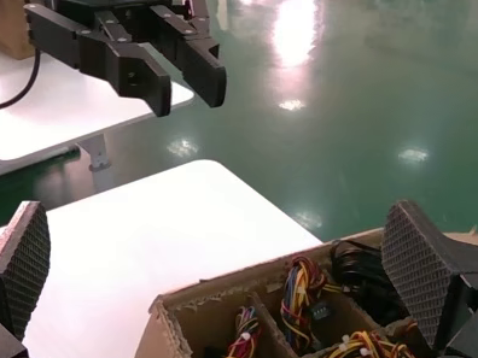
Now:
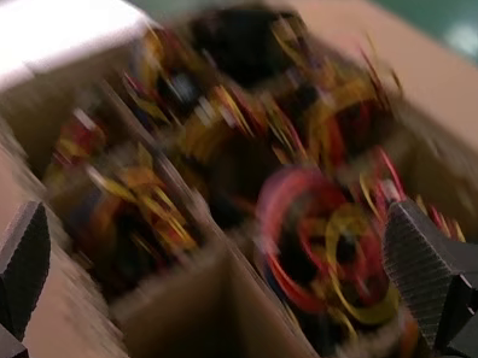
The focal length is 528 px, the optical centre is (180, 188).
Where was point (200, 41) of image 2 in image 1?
[337, 270]
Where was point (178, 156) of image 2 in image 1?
out of view
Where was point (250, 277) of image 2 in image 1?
out of view
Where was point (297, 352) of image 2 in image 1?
out of view
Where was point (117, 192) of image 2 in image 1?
out of view
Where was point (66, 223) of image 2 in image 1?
out of view
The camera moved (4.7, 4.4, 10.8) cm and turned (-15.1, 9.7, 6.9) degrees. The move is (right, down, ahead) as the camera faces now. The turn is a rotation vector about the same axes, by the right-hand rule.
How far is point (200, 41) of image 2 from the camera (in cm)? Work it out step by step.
Match in image 1: (337, 270)
Lens distortion: small
With the camera's turn undone = (337, 270) rotated by (15.1, -9.7, -6.9) degrees = (243, 116)
Shift in y = 116 - 41 = 75 px
Pixels from centre = 116 - 188 = -72 px
Depth = (focal length * move down - pixels from centre * move ahead) / shift = (528 * 4.4 - (-72) * 10.8) / 75 = (2323.2 - (-777.6)) / 75 = 3100.8 / 75 = 41.3 cm
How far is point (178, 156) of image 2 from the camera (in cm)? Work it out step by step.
Match in image 1: out of view, so can't triangulate
Estimated depth ≈ 36.4 cm
